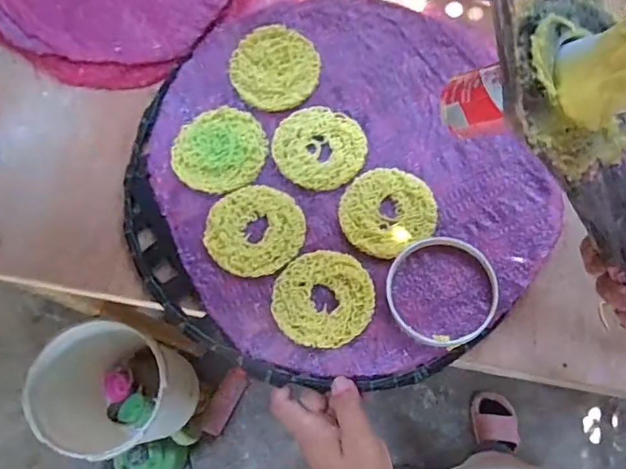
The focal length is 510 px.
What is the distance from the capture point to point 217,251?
43.0cm

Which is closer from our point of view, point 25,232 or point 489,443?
point 25,232

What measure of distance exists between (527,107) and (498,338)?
0.232 meters

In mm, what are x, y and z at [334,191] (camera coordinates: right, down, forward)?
(21, -35, 448)

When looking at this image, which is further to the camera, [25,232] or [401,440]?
[401,440]

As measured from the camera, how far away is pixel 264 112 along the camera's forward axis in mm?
476

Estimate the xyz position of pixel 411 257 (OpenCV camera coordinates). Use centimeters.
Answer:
(8.3, 2.0, 41.6)

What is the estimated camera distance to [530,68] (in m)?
0.210

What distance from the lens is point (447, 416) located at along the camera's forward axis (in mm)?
1216

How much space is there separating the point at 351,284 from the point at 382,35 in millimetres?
239

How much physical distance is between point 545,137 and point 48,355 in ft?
2.928

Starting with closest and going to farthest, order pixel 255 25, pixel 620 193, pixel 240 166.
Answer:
1. pixel 620 193
2. pixel 240 166
3. pixel 255 25

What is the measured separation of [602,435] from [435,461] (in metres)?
0.423

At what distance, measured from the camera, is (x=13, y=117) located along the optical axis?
0.512 metres

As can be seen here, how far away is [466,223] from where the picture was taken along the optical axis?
42.1 centimetres

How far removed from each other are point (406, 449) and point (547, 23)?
1.180 metres

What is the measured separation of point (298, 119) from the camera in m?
0.468

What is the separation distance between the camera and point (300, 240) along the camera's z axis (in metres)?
0.432

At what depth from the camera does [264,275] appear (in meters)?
0.425

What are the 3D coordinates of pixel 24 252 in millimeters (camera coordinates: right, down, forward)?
(-243, 19, 467)

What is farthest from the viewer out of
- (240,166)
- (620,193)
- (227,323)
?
(240,166)

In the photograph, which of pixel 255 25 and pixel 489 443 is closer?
pixel 255 25

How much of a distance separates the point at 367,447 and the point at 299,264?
15.8 cm
